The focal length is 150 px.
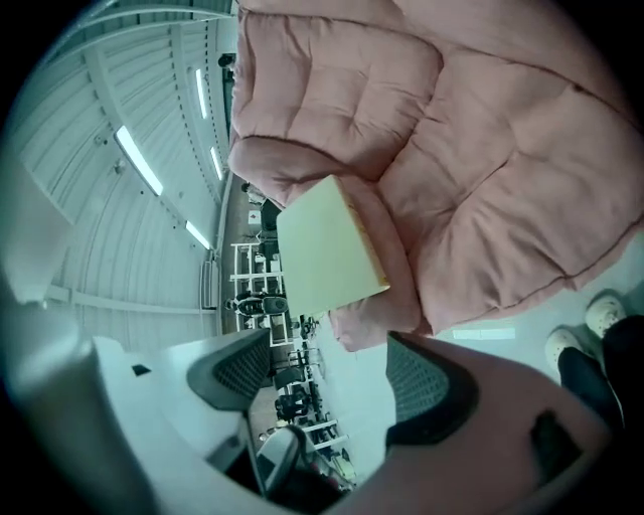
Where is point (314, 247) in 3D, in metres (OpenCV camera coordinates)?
(-0.017, -0.016, 0.254)

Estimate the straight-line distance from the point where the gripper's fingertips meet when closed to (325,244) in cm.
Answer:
15.5

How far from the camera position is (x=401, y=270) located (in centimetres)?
25.0

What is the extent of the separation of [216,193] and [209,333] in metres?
4.365

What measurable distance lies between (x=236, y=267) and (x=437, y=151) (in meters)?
4.955

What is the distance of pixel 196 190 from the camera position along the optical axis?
324.0 cm

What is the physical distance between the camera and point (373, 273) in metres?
0.196

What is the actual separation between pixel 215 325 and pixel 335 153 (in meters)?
5.394

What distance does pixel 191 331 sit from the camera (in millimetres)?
2641

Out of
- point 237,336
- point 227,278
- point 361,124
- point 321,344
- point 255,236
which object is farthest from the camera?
point 255,236

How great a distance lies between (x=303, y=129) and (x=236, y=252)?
4839 millimetres

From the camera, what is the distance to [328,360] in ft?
7.776

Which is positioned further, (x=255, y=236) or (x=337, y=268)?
(x=255, y=236)

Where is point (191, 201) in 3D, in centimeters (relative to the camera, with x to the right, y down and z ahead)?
(-341.7, -143.8, 305.0)

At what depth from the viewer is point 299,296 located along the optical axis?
10.02 inches

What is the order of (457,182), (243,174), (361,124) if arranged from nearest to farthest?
(457,182) < (361,124) < (243,174)

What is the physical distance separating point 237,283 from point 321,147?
4615 mm

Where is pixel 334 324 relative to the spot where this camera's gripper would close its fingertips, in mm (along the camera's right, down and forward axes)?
(25, 69, 156)

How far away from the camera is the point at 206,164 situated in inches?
131.40

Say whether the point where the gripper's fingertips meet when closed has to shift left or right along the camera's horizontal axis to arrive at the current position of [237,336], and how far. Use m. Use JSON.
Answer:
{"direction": "left", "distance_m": 0.040}

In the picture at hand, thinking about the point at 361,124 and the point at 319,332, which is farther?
the point at 319,332

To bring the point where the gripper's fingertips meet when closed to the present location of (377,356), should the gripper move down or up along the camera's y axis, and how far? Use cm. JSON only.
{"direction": "down", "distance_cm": 78.6}

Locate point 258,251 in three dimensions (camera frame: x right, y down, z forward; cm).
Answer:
(-209.7, -17.2, 457.9)

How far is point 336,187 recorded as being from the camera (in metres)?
0.254

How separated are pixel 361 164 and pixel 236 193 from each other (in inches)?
236.26

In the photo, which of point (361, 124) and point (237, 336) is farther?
point (361, 124)

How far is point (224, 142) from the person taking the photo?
4137 mm
